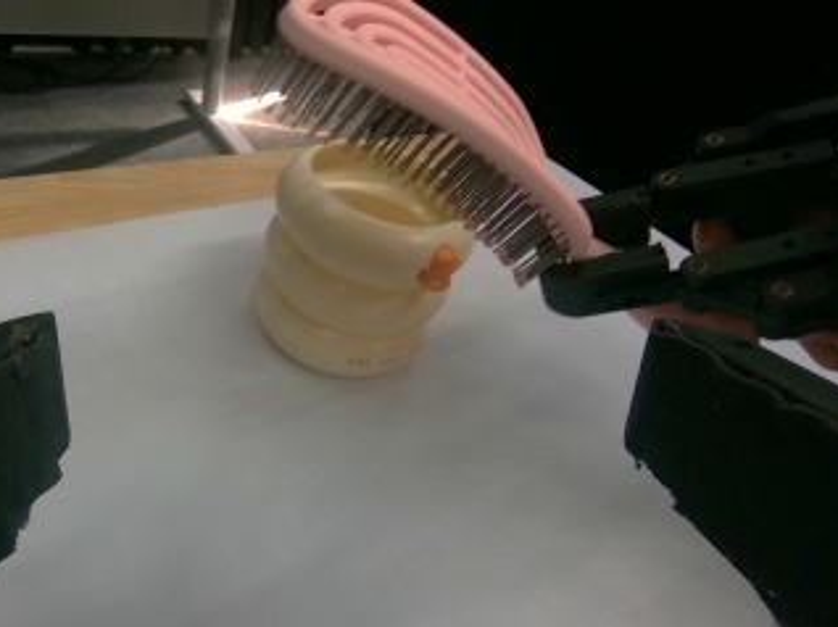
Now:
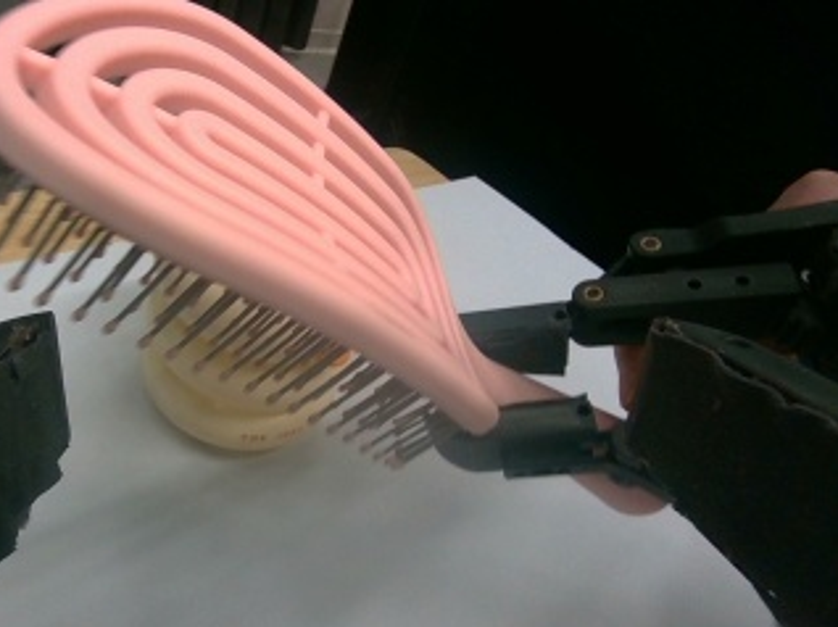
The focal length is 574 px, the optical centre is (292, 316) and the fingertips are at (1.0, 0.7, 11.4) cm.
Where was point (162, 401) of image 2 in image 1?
[272, 327]
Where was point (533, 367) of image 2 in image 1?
[621, 242]
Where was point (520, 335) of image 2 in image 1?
[608, 213]
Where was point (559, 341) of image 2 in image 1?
[641, 215]
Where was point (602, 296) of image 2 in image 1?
[674, 179]
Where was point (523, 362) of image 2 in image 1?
[612, 238]
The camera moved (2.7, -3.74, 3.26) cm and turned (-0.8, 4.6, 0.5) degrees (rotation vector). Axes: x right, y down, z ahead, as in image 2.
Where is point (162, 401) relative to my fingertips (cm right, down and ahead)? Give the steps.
Match in image 1: (272, 327)
Lens distortion: small
Corrected for the turn = (272, 327) rotated by (0.8, -4.6, -0.5) degrees = (226, 319)
Disparity in y = 319 − 401 = -82 px
Pixels from centre = 319 − 316 = 3 px
Depth = (focal length × move down − pixels from centre × move ahead) / disparity = (574 × (-3.74) − 3 × 3.26) / (-82) = (-2146.76 − 9.78) / (-82) = -2156.54 / (-82) = 26.3 cm
Right of the camera = (x − centre x) × depth / focal length = (162 − 292) × 26.3 / 574 = -6.0 cm
Down from the camera = (y − centre y) × depth / focal length = (401 − 316) × 26.3 / 574 = 3.9 cm
Offset = (right, down, depth) − fingertips = (-6.0, 3.9, 26.3) − (1.0, 0.7, 11.4) = (-7.0, 3.2, 14.9) cm
If I closed now, would that point be between the fingertips? no
